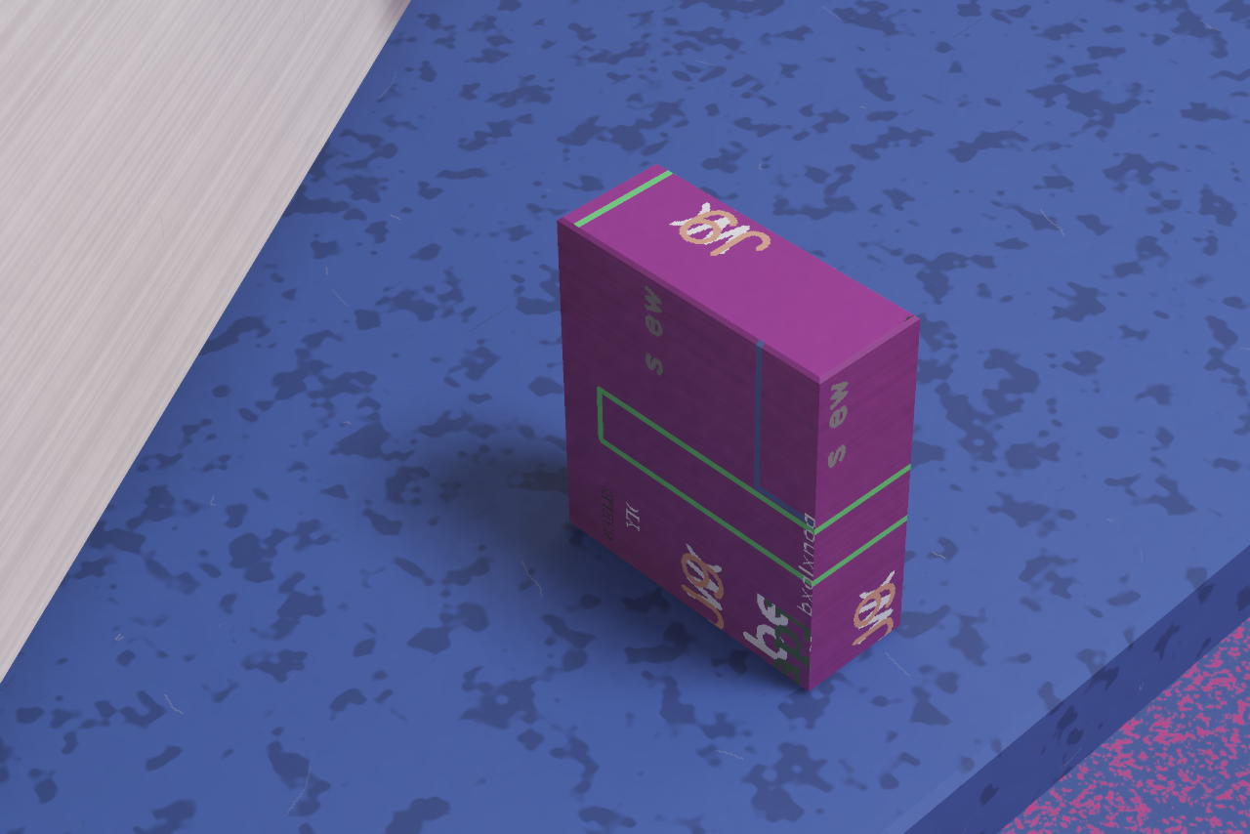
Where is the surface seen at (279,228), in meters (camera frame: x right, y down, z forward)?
(-0.085, -0.046, 0.667)

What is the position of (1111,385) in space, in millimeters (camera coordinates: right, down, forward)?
(110, -7, 616)

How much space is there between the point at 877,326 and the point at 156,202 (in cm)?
15.1

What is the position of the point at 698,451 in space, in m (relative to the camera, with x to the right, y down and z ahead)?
(0.014, 0.007, 0.533)

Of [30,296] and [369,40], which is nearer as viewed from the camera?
[30,296]

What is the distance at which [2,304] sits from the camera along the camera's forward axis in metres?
0.362

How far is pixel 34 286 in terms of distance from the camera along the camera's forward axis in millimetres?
371

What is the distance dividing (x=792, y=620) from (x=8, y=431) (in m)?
0.207

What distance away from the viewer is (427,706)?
0.544m

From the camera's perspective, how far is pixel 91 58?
0.377 m

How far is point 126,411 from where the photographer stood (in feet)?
1.342

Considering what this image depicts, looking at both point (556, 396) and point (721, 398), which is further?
point (556, 396)

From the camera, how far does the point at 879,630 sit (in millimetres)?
552

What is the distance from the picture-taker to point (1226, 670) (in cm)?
169.4

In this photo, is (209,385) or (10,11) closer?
(10,11)

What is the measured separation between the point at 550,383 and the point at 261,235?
6.80 inches

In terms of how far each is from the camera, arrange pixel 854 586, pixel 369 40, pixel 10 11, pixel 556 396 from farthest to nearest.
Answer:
pixel 556 396, pixel 854 586, pixel 369 40, pixel 10 11

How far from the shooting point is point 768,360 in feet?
1.643

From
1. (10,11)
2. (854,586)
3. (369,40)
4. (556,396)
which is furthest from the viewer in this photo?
(556,396)

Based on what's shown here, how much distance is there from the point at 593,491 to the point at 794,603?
5.9 cm

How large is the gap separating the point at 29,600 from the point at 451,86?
13.77 inches

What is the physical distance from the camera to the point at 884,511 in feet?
1.741

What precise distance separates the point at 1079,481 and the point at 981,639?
54 mm
